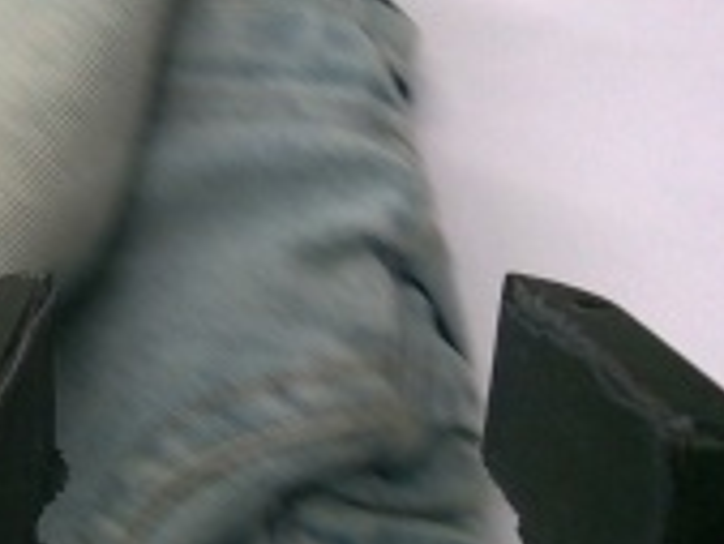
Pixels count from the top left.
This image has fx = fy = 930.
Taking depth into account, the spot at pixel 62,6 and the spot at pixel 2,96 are 2.6cm apart.
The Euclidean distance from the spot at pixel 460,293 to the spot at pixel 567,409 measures 14.0cm.
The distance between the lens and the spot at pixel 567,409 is 9.0cm.
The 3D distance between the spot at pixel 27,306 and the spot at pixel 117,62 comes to 11.3cm.
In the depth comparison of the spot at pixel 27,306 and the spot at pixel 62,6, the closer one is the spot at pixel 27,306.
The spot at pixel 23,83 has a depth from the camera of 18.0cm.
